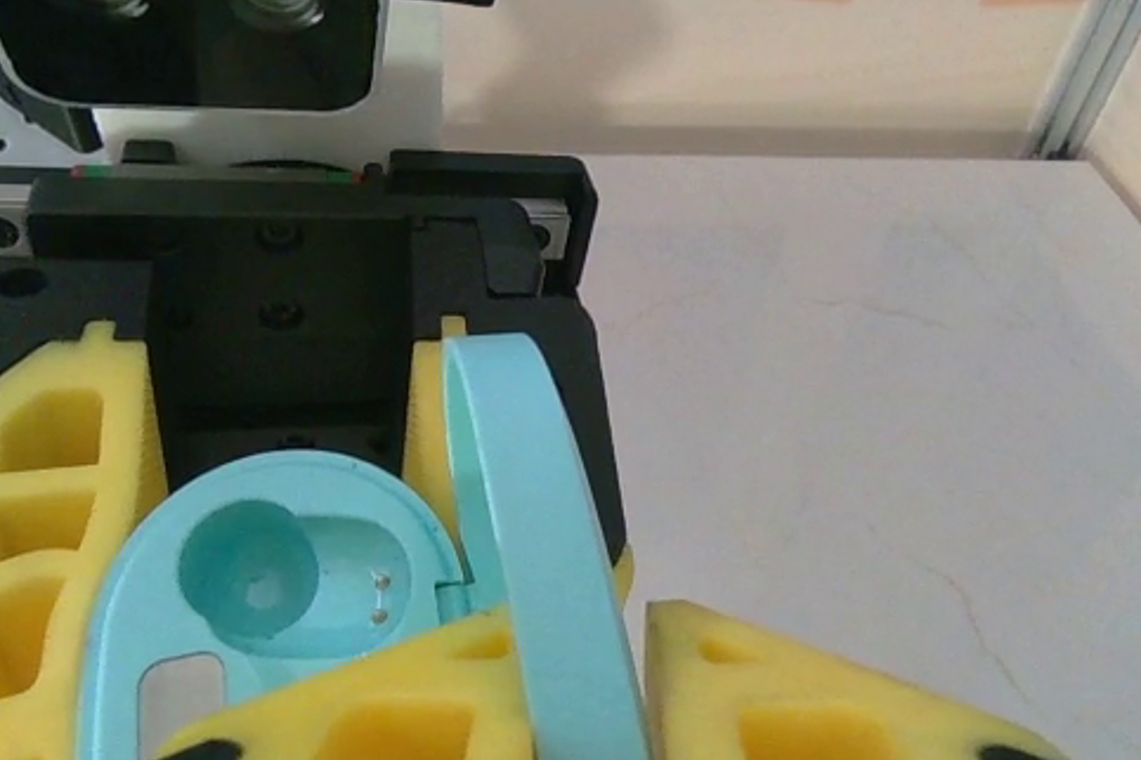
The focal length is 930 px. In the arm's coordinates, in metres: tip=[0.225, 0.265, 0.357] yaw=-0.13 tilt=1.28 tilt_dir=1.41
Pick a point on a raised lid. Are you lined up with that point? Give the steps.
Raised lid: pixel (551, 548)
Going straight down, the gripper lands at: (606, 643)
Offset right in the picture: about -0.007 m
Offset up in the picture: about -0.005 m (measured in the arm's xy plane; from this camera angle, the point appears above the landing spot)
Picture right, in the arm's axes = (cos(yaw), sin(yaw)) = (cos(-0.13), sin(-0.13)) = (0.992, -0.130)
Picture up, in the arm's axes = (-sin(yaw), cos(yaw)) = (0.130, 0.992)
Move = offset right * picture right + offset up * picture up = -0.007 * (0.992, -0.130) + (-0.005) * (0.130, 0.992) = (-0.008, -0.004) m
Target = tip + move = (0.225, 0.265) + (-0.008, -0.004) = (0.217, 0.261) m
Length of the move = sqrt((-0.008)^2 + (-0.004)^2) = 0.009 m
Lined up (within 0.02 m)? 0.009 < 0.02, so yes
